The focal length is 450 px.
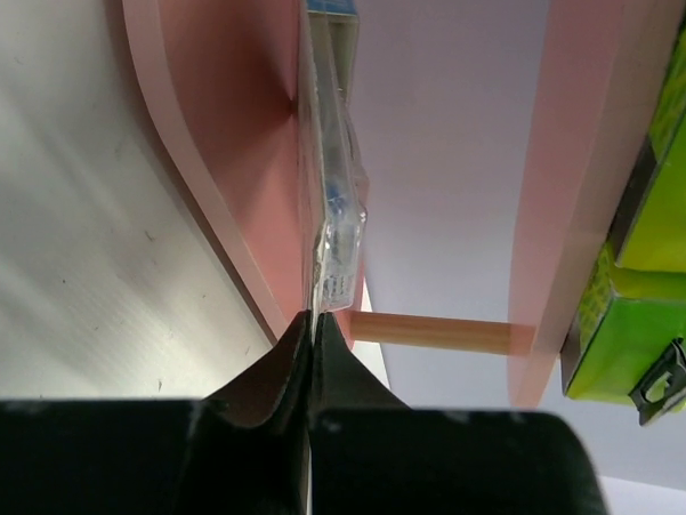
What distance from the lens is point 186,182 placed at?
209mm

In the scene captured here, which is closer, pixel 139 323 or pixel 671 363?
pixel 671 363

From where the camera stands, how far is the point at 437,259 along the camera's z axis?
1.924ft

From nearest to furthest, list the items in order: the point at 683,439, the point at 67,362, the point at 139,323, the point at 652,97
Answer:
the point at 652,97, the point at 67,362, the point at 139,323, the point at 683,439

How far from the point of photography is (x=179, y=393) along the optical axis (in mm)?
234

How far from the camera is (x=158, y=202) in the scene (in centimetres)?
21.0

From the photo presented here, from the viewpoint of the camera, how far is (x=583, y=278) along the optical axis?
200 mm

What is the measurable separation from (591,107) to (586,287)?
3.27 inches

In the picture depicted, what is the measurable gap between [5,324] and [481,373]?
2.458ft

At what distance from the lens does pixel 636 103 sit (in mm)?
140

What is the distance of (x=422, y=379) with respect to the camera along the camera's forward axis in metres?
0.847

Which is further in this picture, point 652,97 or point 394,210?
point 394,210

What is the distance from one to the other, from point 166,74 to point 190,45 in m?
0.020

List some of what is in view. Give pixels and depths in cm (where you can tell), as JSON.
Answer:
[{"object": "pale wooden post", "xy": [428, 331], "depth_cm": 43.1}, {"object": "clear blister pack", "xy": [332, 158]}]

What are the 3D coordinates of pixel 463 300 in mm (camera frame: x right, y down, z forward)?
(171, 62, 637)

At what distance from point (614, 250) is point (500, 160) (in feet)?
0.984

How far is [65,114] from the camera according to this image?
160mm

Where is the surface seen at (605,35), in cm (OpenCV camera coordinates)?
(8.4, -7.1, 14.5)
